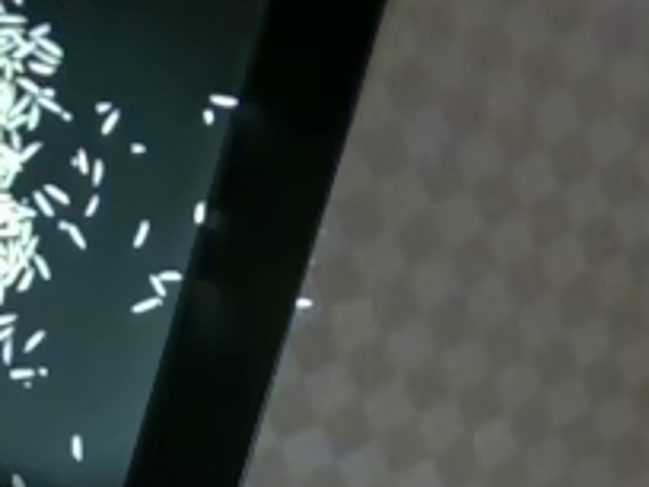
Guess how far point 112,173 is from the lens.
(1) 9.5 in
(2) 5.2 in
(3) 2.8 in
(4) 17.6 in
Answer: (1)
Let me know the depth of point 386,233.
(1) 5.0 in
(2) 1.1 in
(3) 10.9 in
(4) 2.3 in
Answer: (3)
From this vantage point, how far off is point 583,1?
(1) 5.6 in
(2) 11.7 in
Answer: (2)
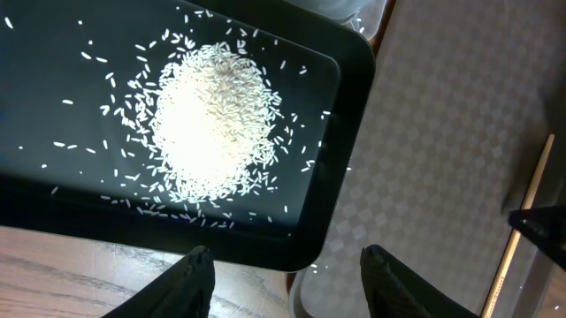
Guess how far point 133,179 is from the lens.
(1) 12.6 in
(2) 4.1 in
(3) 6.0 in
(4) 8.7 in
Answer: (4)
Let me know the depth of point 58,87.
(1) 7.9 in
(2) 16.7 in
Answer: (1)
From this vantage point, how far off is point 416,179?
(1) 5.2 in
(2) 23.9 in
(3) 11.1 in
(4) 51.4 in
Answer: (3)
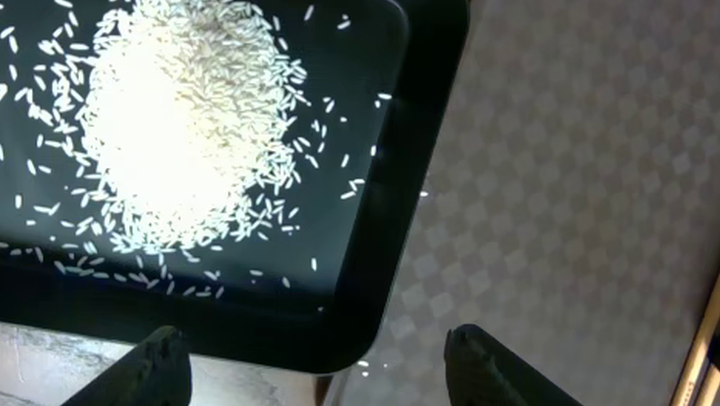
Guess how far point 74,68 is from the lens.
(1) 8.0 in
(2) 5.2 in
Answer: (1)
Let me know the depth of point 708,270.
(1) 7.9 in
(2) 13.5 in
(3) 23.2 in
Answer: (2)
From this vantage point, how far off is point 609,98?
(1) 11.7 in
(2) 5.5 in
(3) 2.6 in
(4) 25.0 in
Answer: (1)
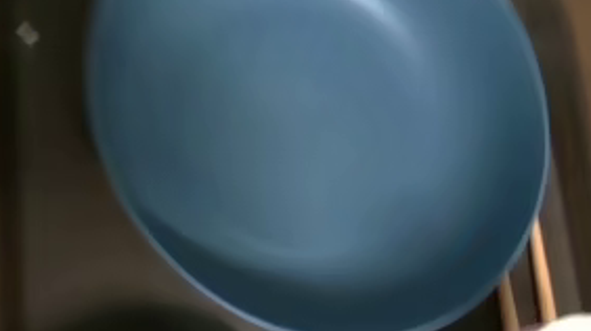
Guess how far point 181,59 is from the lens.
(1) 22.7 in
(2) 12.1 in
Answer: (2)
Let me know the depth of point 543,306.
(1) 13.6 in
(2) 9.1 in
Answer: (1)
From this vantage point, how far off is point 539,227?
(1) 14.2 in
(2) 28.4 in
Answer: (1)
